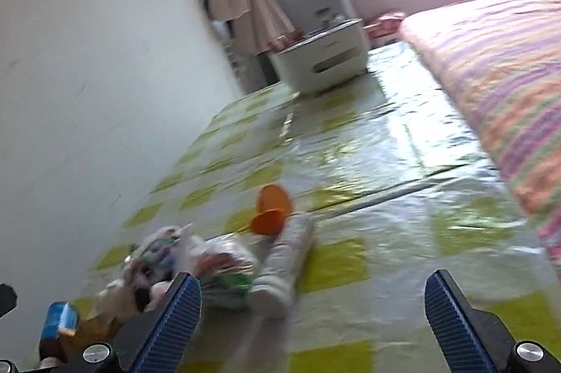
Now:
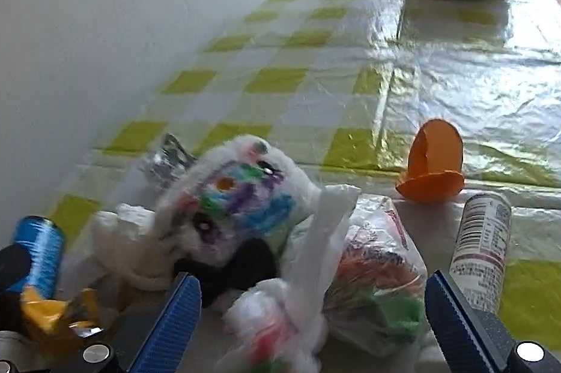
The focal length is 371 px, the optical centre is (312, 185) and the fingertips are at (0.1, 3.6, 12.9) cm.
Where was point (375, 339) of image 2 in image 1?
[230, 298]
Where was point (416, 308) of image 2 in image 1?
[246, 277]
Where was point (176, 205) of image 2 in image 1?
[131, 266]
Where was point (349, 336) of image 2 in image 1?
[217, 301]
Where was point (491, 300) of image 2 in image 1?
[282, 262]
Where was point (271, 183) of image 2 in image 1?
[178, 244]
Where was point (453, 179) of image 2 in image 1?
[279, 215]
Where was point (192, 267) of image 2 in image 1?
[146, 292]
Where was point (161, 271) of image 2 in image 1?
[132, 302]
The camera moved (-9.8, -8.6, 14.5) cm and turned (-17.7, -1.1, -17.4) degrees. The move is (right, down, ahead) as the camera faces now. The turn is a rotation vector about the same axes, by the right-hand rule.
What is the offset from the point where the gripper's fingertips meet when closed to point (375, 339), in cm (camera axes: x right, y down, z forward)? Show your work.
Match in image 1: (230, 298)
Lens distortion: large, but it has little effect on this depth
Without the rotation = (230, 298) rotated by (17.7, 1.1, 17.4) degrees = (228, 154)
Parallax in y = 154 − 339 = -185 px
Pixels from centre = 154 − 185 = -31 px
Depth = (focal length × move down − pixels from centre × move ahead) ÷ parallax = (371 × (-8.6) − (-31) × 14.5) ÷ (-185) = (-3190.6 − (-449.5)) ÷ (-185) = -2741.1 ÷ (-185) = 14.8 cm
Right of the camera ≈ 2.7 cm
Down from the camera ≈ 6.6 cm
From the fingertips = (right, down, depth) − fingertips = (2.7, 6.6, 14.8) − (0.1, 3.6, 12.9) = (2.6, 3.0, 1.9) cm
Would the fingertips close on that exact spot? no
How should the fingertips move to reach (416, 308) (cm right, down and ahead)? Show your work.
Match in image 1: (246, 277)
Lens distortion: too large to triangulate
Estimated depth ≈ 14.6 cm
Right of the camera ≈ 4.4 cm
Down from the camera ≈ 5.2 cm
From the fingertips = (right, down, depth) − fingertips = (4.4, 5.2, 14.6) − (0.1, 3.6, 12.9) = (4.3, 1.6, 1.7) cm
Would the fingertips close on that exact spot? no
